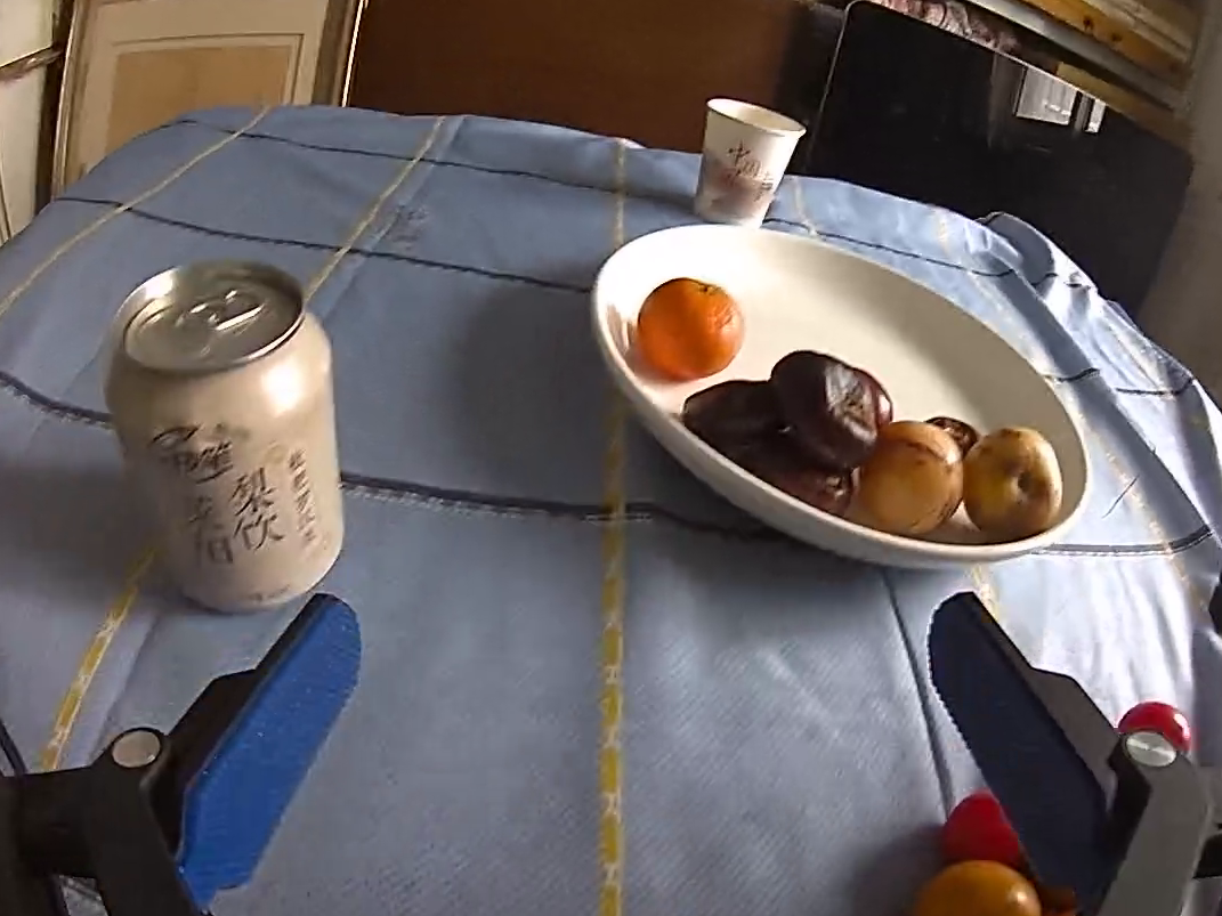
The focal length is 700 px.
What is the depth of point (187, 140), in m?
0.431
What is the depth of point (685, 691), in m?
0.200
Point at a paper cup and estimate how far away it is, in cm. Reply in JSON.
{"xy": [751, 142], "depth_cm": 45.6}
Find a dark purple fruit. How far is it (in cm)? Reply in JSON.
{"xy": [826, 399], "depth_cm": 23.9}
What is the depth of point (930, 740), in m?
0.198
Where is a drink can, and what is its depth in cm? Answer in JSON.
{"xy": [218, 373], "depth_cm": 13.9}
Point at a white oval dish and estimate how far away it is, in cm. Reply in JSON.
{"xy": [801, 291], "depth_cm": 41.0}
